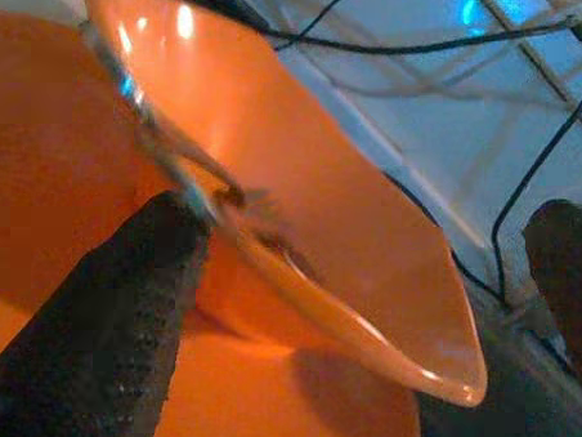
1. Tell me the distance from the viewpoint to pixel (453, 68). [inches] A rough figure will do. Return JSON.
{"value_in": 19}
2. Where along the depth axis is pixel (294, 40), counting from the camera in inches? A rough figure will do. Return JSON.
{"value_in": 19}
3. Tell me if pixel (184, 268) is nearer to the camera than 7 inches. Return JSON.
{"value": true}
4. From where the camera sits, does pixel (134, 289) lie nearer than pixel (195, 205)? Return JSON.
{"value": true}
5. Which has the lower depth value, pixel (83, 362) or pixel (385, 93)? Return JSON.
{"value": "pixel (83, 362)"}
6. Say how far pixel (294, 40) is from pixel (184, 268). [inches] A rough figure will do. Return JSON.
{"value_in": 17}
